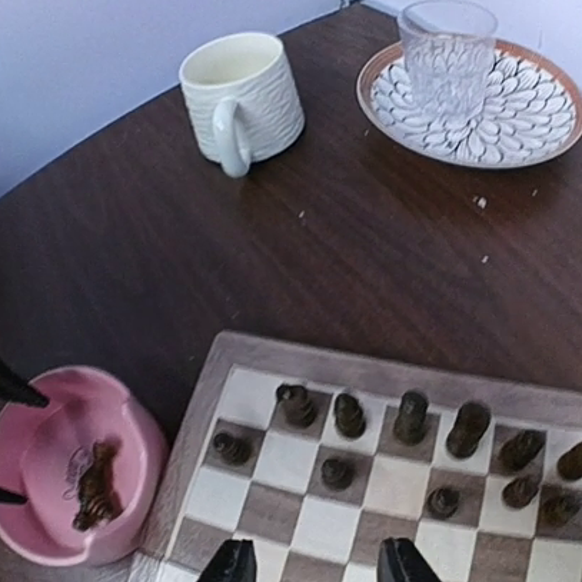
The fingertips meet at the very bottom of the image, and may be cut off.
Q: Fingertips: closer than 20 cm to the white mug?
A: no
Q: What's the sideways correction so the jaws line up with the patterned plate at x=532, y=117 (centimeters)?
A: 20.2 cm right
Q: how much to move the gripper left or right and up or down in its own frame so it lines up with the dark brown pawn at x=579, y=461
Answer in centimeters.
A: 13.0 cm right, then 6.4 cm down
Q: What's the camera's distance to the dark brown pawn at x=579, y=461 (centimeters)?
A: roughly 20.3 cm
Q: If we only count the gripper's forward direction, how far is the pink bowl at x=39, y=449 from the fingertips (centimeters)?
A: roughly 16.3 cm
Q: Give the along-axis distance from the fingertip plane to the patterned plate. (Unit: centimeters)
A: roughly 36.3 cm
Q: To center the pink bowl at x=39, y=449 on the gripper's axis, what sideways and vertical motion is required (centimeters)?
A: 18.9 cm left, then 12.2 cm down
